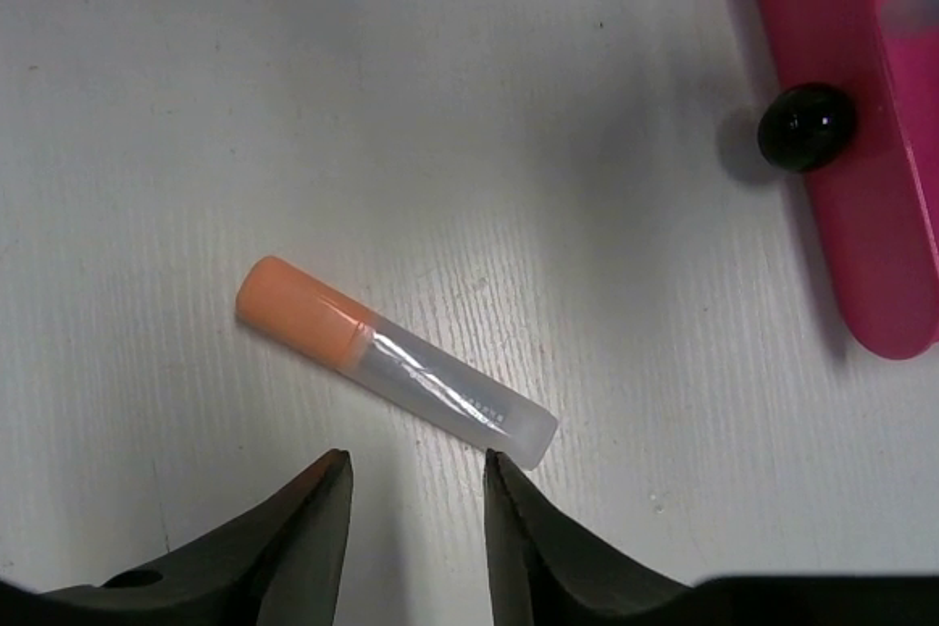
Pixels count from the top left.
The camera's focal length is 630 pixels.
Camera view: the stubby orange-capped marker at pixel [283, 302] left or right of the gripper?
left

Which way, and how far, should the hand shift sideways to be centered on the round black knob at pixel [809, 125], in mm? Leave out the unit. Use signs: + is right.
133

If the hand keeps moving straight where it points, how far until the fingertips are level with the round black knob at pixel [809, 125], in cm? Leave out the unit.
13.0

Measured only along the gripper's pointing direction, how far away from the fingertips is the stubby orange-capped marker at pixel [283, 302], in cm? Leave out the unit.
7.3

